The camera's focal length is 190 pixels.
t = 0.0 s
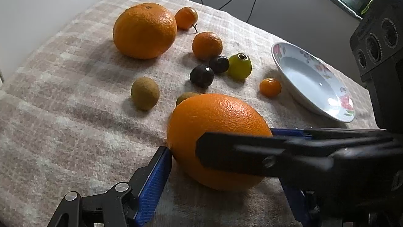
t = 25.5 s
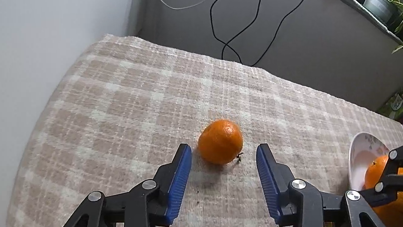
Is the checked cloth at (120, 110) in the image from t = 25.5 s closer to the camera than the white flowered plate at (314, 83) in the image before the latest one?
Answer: Yes
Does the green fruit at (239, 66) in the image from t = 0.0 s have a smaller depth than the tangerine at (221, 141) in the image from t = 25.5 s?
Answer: No
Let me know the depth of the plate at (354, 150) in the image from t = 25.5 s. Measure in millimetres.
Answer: 198 mm
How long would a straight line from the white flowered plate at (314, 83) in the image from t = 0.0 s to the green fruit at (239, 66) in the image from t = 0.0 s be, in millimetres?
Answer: 174 mm
